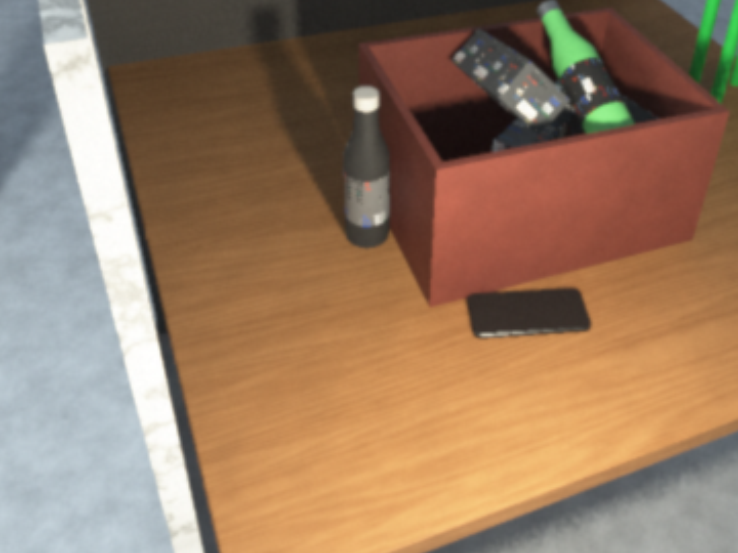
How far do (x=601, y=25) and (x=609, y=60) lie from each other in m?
0.055

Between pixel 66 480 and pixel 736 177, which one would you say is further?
pixel 66 480

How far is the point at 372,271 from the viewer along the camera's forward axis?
1.171 metres

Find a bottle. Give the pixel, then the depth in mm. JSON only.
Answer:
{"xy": [365, 175], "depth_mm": 1115}

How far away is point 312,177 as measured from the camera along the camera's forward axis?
4.323ft

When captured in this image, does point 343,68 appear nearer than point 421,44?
No

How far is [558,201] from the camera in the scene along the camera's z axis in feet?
3.494

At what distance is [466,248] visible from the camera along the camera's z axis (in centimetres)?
107.0

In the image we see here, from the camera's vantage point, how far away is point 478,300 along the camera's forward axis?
1.119 meters

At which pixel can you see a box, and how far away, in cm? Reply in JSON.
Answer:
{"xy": [511, 80], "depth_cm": 105.9}

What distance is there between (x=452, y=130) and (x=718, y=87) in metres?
0.480

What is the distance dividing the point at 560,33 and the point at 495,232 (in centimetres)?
29.6

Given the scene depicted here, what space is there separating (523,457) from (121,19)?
1.016 meters

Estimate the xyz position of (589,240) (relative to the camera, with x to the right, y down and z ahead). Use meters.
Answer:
(0.291, -0.047, 1.134)

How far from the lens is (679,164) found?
42.90 inches

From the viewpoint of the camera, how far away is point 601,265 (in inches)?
46.16

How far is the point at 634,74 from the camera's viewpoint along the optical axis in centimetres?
122.2

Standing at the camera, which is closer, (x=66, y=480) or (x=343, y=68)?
(x=343, y=68)

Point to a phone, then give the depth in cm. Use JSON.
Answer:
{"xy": [527, 312], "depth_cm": 110.2}

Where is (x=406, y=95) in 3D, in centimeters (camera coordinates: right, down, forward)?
(5.5, -26.2, 124.2)
